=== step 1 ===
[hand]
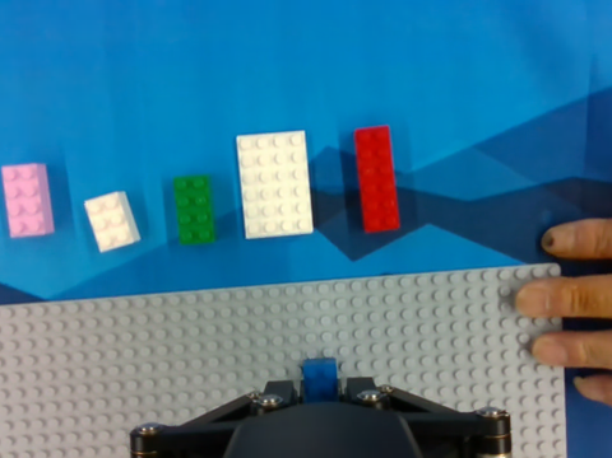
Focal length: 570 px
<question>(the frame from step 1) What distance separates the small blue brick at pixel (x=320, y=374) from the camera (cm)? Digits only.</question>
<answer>27.1</answer>
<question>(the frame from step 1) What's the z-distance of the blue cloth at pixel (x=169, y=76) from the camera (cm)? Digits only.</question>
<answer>27.4</answer>
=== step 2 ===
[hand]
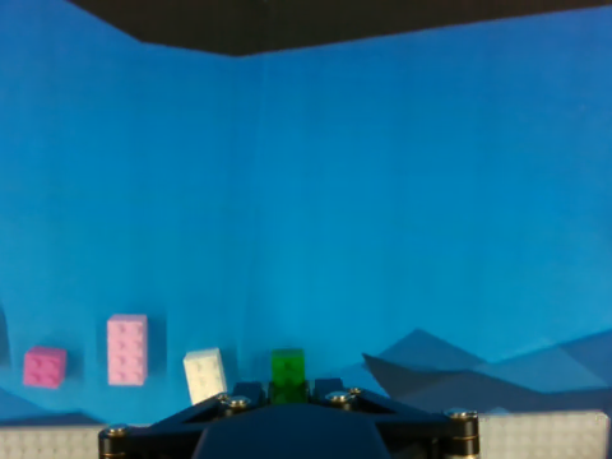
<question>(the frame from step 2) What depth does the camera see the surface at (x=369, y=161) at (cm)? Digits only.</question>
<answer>27.0</answer>
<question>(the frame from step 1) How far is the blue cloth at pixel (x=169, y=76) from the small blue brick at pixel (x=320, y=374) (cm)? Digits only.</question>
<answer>15.7</answer>
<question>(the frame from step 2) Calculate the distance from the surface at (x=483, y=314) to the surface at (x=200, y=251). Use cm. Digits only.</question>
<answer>14.1</answer>
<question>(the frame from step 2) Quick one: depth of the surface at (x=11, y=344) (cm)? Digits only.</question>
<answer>28.1</answer>
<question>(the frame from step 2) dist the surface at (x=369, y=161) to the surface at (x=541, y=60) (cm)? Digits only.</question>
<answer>8.9</answer>
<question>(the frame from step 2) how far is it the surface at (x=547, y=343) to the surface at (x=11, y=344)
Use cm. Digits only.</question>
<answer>26.4</answer>
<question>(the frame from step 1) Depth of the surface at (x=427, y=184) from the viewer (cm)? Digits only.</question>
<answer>27.5</answer>
